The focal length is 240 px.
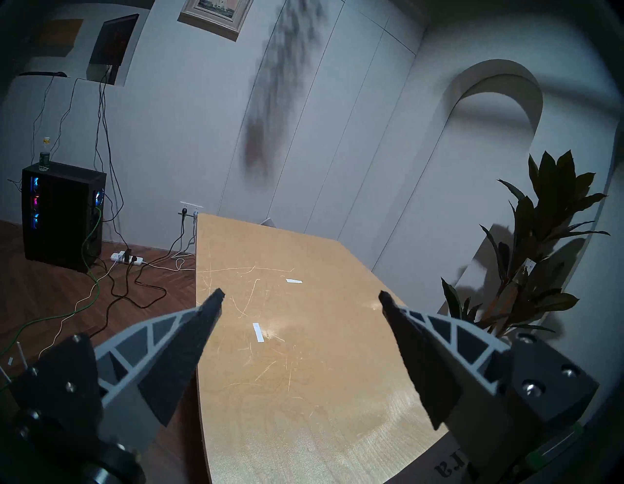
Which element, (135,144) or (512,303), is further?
(135,144)

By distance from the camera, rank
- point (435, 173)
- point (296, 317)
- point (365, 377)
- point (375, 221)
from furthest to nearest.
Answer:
1. point (375, 221)
2. point (435, 173)
3. point (296, 317)
4. point (365, 377)

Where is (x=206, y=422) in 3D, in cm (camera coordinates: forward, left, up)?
(24.1, 11.4, -20.9)

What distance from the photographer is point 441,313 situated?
1433 millimetres

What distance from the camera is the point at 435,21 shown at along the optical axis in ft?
5.393

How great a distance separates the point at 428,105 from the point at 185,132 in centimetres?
182.5

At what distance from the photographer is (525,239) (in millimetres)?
897

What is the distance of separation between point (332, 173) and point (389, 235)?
74.6cm

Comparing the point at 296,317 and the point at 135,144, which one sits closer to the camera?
the point at 296,317

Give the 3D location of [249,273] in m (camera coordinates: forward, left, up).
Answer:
(0.563, 0.134, -0.079)

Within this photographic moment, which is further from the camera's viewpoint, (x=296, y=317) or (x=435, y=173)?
(x=435, y=173)

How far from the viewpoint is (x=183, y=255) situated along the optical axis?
1.836 meters

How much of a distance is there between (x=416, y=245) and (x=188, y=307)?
171.0 cm

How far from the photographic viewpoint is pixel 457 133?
5.523ft

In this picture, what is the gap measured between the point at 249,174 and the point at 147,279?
1024 mm

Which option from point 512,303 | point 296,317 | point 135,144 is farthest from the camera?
point 135,144

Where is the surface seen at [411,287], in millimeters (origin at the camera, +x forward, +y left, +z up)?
(1837, -840, -371)

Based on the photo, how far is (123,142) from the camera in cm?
138.5

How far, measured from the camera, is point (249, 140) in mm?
1688

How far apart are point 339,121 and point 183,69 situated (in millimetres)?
1189

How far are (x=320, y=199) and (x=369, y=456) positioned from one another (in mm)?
1991

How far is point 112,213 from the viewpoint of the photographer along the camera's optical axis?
1.549 m

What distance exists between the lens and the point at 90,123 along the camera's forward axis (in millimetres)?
1243
